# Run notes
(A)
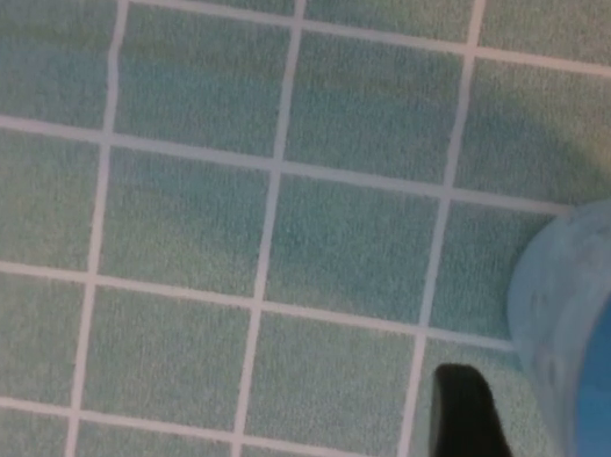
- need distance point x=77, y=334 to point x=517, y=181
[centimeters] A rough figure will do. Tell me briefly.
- Around 13cm.
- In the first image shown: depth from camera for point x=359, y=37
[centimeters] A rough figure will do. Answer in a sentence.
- Its depth is about 20cm.
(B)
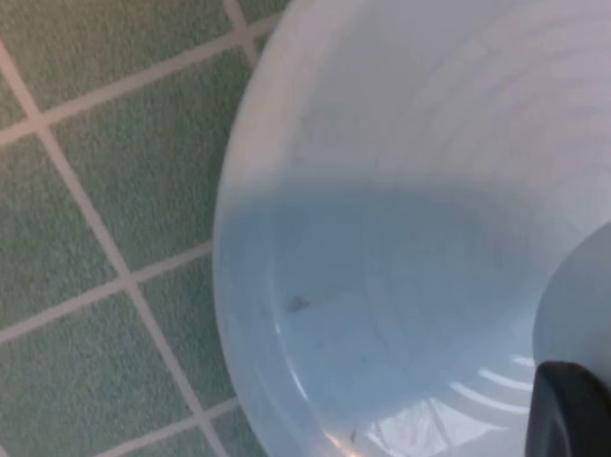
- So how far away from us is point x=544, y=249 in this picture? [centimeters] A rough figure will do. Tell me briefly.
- Looks like 17cm.
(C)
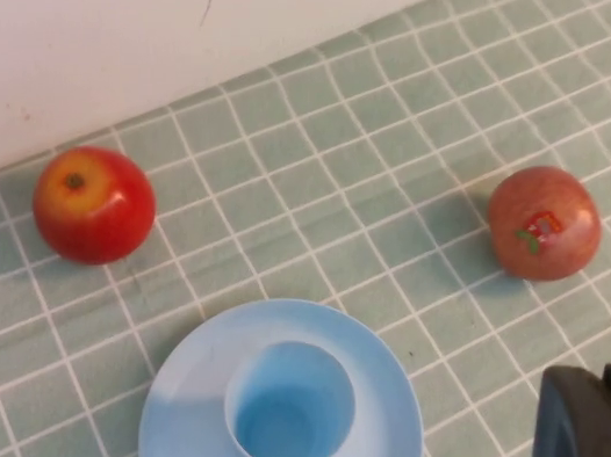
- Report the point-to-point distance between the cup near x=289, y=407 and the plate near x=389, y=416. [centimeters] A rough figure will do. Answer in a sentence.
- That's roughly 7cm.
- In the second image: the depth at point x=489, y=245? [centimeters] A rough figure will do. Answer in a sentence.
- The camera is 17cm from point x=489, y=245.
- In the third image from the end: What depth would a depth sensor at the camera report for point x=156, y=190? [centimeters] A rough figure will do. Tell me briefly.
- 20cm.
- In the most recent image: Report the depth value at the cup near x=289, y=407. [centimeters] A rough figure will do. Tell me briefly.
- 49cm, roughly.
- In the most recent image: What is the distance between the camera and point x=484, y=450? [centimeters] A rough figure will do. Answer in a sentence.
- It's roughly 50cm from the lens.
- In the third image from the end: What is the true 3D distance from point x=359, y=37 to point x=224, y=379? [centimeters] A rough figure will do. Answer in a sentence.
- That's roughly 11cm.
